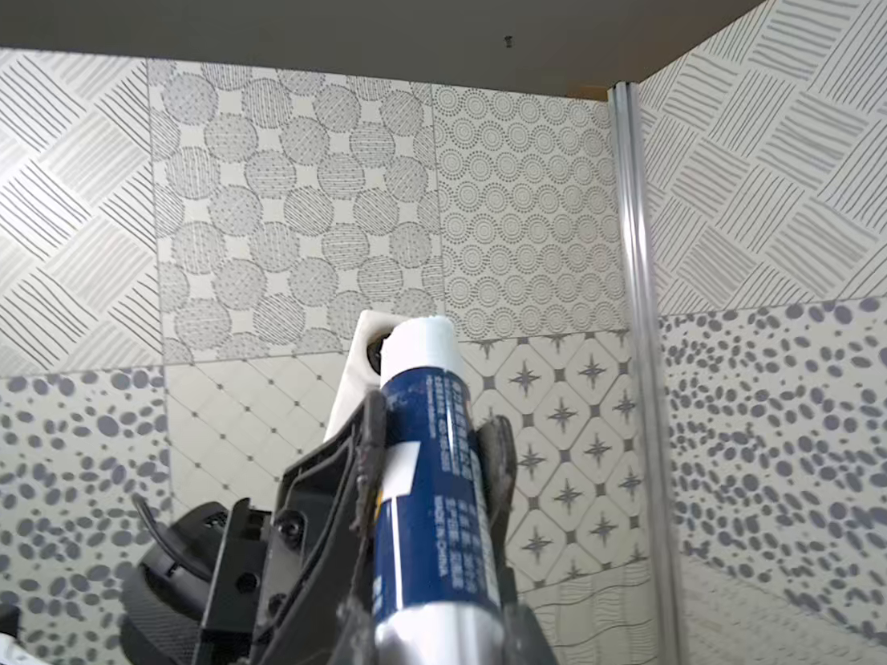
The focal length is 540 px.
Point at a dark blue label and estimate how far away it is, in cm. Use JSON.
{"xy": [431, 525], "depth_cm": 10.5}
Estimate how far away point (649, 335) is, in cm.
83.3
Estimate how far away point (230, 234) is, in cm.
65.0
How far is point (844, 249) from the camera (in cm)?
56.9
